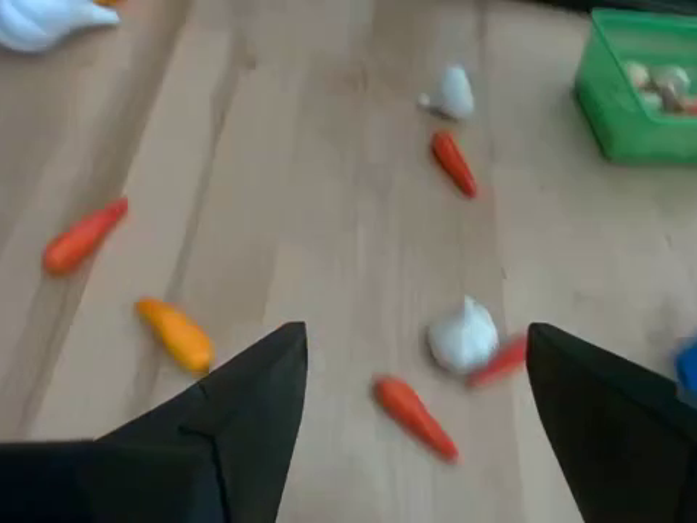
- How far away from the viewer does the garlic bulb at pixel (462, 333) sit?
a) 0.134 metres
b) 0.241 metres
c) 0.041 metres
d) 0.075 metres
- b
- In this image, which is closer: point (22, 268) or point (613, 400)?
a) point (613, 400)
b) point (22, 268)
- a
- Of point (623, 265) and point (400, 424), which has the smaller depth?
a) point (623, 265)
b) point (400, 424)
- b
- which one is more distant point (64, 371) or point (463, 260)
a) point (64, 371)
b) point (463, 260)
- b
